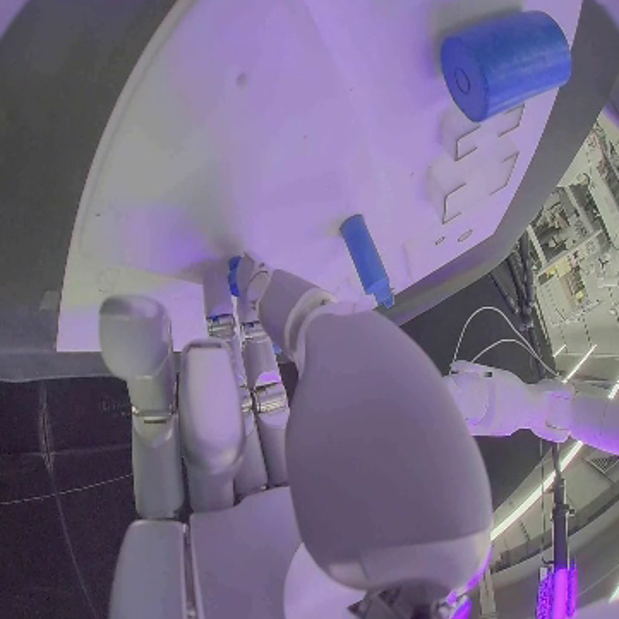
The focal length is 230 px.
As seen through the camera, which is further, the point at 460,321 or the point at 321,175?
the point at 460,321

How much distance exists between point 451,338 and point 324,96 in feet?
2.469

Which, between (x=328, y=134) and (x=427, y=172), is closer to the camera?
(x=328, y=134)

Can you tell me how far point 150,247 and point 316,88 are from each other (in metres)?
0.099

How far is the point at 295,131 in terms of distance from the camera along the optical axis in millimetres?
93

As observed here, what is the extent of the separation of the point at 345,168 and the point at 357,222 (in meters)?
0.031

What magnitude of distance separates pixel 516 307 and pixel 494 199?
630mm

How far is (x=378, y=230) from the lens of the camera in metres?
0.187

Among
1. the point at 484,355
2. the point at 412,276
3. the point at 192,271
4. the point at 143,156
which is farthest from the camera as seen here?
the point at 484,355

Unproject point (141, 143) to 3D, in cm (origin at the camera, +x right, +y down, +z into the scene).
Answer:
(-6.0, -5.1, 6.4)

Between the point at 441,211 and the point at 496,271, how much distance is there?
0.717m

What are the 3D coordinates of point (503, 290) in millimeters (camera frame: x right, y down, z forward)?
(649, -72, 621)

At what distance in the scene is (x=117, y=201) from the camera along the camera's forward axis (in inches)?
2.95

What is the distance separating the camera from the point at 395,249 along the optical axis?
0.746ft

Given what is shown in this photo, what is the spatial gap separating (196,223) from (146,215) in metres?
0.026

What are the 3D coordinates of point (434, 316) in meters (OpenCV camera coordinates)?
(0.409, 0.010, 0.695)

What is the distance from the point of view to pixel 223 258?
139mm

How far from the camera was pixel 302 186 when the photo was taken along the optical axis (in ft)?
0.396

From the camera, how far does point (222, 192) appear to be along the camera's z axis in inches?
4.01

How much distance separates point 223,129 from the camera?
79mm

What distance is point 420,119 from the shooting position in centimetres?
10.5

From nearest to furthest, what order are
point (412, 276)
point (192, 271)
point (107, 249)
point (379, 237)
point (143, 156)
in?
point (143, 156) < point (107, 249) < point (192, 271) < point (379, 237) < point (412, 276)
